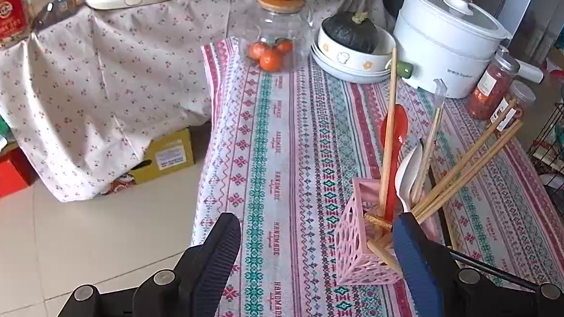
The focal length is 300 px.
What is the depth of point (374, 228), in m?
0.253
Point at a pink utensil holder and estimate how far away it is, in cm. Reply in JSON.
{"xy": [357, 266], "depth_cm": 24.8}
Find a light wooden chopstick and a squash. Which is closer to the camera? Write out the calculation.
Light wooden chopstick: at (382, 207), depth ≈ 25.5 cm
Squash: at (352, 30), depth ≈ 49.7 cm
Depths: 25.5 < 49.7
Closer to the camera: light wooden chopstick
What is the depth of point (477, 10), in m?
0.558
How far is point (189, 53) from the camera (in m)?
0.582
